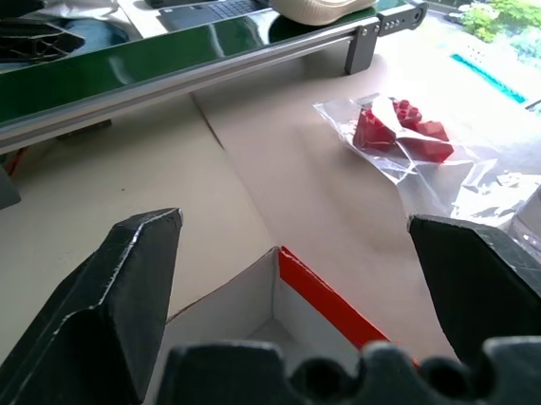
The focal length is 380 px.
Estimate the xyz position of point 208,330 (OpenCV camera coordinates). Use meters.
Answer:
(-0.035, 0.073, 0.213)

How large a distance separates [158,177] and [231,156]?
0.075m

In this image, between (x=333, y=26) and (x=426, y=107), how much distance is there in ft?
0.495

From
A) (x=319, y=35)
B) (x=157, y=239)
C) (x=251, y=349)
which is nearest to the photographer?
(x=251, y=349)

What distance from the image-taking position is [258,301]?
0.765ft

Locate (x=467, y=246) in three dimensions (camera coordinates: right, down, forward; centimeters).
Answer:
(4.0, 0.9, 7.6)

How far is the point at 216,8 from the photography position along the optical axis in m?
0.801

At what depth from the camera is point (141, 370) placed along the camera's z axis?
0.067 metres

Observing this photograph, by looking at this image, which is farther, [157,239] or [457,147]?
[457,147]

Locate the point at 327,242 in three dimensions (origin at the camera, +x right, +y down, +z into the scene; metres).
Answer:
(0.048, 0.033, 0.309)

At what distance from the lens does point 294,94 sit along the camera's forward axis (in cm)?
46.6

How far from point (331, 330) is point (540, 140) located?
377 mm

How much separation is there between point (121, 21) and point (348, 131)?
483mm

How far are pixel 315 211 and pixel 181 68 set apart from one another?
19.2 centimetres

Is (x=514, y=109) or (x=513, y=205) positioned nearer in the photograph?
(x=513, y=205)

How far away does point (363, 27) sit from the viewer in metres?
0.472

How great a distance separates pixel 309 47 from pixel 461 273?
0.419m

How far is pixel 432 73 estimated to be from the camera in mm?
517

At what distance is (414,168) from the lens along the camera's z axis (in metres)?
0.356

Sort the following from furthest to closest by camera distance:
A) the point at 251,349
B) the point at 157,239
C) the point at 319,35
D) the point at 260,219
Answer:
the point at 319,35 > the point at 260,219 > the point at 157,239 > the point at 251,349

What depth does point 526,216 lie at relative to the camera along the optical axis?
11.82 inches

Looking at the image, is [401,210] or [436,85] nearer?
[401,210]

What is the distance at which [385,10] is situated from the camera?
496 millimetres
